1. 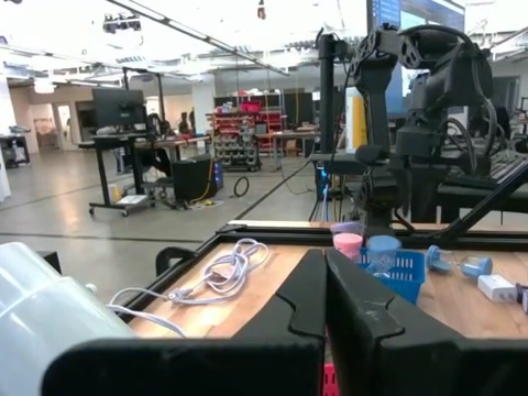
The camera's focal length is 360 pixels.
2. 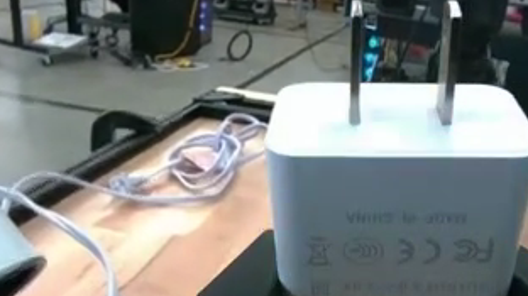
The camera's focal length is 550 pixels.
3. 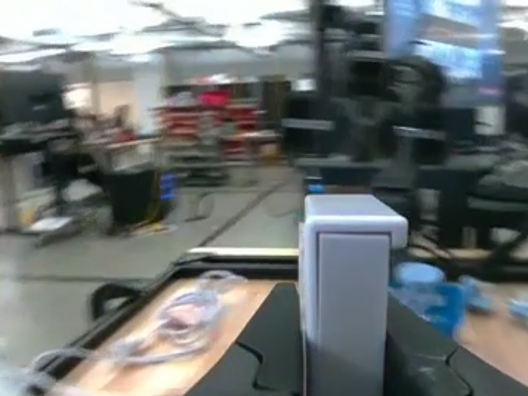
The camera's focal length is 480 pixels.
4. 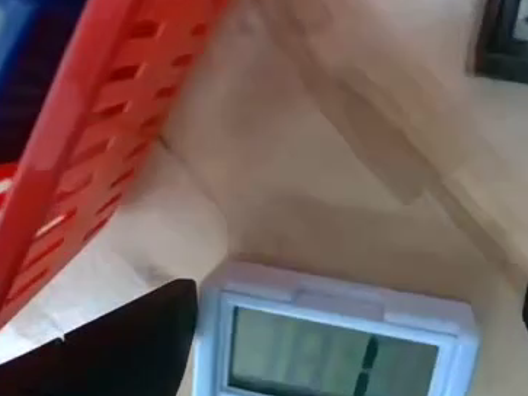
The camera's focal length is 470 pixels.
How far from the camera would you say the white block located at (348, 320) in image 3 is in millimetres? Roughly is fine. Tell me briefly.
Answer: Looks like 76 millimetres.
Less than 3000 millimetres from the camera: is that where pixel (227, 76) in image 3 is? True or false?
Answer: false
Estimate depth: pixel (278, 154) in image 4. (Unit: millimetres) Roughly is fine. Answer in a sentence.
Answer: Its depth is about 107 millimetres.
